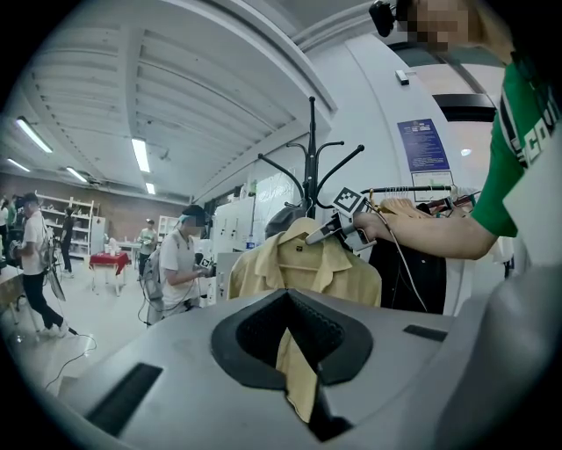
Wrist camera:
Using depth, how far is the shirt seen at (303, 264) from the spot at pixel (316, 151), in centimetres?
43.9 centimetres
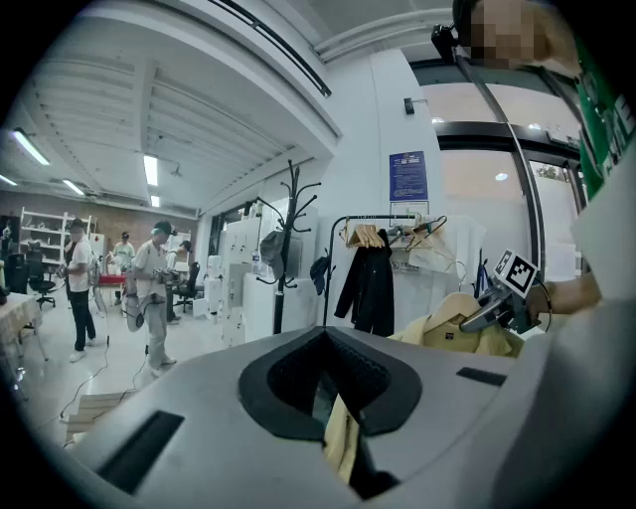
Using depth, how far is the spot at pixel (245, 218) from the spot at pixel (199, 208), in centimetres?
399.9 centimetres
